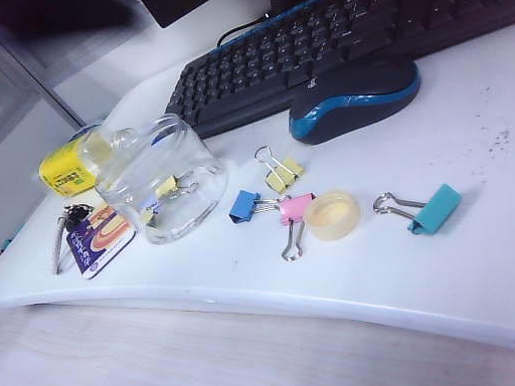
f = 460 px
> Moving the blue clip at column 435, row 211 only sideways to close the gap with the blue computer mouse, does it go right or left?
Left
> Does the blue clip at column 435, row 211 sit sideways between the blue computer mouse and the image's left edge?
No
